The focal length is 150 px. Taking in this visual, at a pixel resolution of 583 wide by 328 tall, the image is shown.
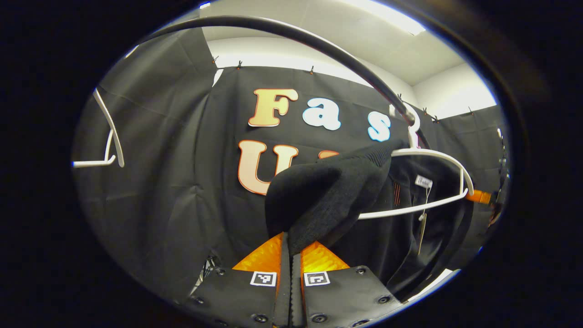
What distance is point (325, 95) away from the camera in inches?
36.36

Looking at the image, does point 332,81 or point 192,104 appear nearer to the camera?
point 192,104

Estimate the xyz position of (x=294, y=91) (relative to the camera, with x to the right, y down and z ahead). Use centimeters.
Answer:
(3.0, -59.1, 89.0)

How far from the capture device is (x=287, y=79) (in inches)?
37.36

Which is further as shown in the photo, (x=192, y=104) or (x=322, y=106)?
(x=322, y=106)

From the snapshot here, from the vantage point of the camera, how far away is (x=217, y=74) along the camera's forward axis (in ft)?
3.05

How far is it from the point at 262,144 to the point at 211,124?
393 millimetres

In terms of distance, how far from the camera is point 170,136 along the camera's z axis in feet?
1.73

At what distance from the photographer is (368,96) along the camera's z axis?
891 millimetres

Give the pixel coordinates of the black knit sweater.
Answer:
(328, 196)

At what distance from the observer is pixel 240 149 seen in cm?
79.5

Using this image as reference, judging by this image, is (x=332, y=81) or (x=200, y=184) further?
(x=332, y=81)

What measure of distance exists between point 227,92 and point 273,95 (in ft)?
1.16

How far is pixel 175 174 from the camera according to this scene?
58.0 centimetres

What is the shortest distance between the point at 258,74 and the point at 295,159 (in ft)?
2.87

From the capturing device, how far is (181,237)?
0.55m

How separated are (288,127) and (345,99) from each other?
20.64 inches

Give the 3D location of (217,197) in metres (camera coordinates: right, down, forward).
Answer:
(-0.439, 0.216, 0.779)

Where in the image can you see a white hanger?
(447,158)
